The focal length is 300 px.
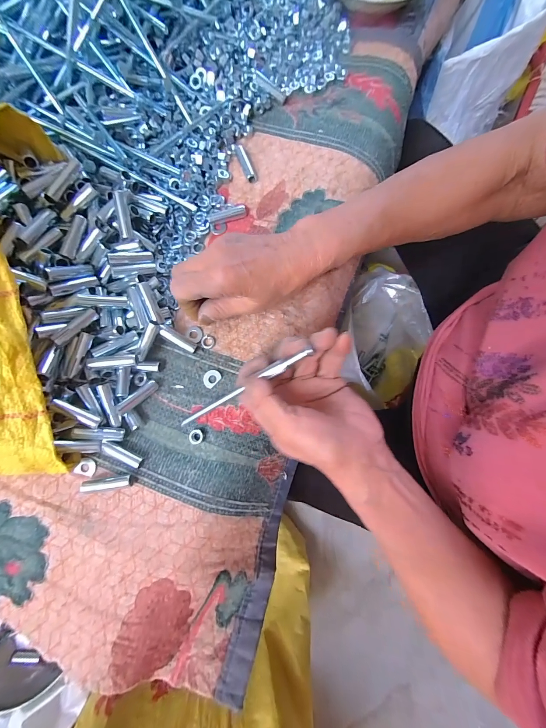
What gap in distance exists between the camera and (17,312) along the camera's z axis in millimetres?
223

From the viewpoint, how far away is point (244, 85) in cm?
35.2

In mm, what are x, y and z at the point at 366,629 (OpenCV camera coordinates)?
(208, 590, 667)

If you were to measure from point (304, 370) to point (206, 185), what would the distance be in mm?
242

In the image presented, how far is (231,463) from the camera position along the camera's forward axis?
0.932 ft

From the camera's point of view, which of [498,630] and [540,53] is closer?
[498,630]

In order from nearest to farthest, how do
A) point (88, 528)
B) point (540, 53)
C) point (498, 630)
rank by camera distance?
1. point (498, 630)
2. point (88, 528)
3. point (540, 53)

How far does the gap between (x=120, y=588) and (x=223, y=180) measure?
0.421 meters

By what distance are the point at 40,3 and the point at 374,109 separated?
0.344m

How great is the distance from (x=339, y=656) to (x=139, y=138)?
986mm

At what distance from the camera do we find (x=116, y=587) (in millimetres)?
254

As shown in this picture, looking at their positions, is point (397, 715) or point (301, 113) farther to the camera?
point (397, 715)

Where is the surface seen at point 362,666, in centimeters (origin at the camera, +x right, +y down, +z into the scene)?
(19.3, 65.4, 64.8)

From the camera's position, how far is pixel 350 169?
1.109 ft

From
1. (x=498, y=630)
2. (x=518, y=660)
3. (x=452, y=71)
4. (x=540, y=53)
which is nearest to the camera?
(x=518, y=660)

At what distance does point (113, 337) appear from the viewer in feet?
0.936

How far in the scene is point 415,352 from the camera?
60.1 cm

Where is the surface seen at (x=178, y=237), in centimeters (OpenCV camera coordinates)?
(-10.4, -13.9, 32.9)

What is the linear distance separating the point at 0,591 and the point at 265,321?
34.4cm

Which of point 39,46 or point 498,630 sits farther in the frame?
point 39,46

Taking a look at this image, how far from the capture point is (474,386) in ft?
0.910

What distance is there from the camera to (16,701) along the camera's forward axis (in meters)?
0.362

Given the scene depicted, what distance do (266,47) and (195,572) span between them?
22.34 inches
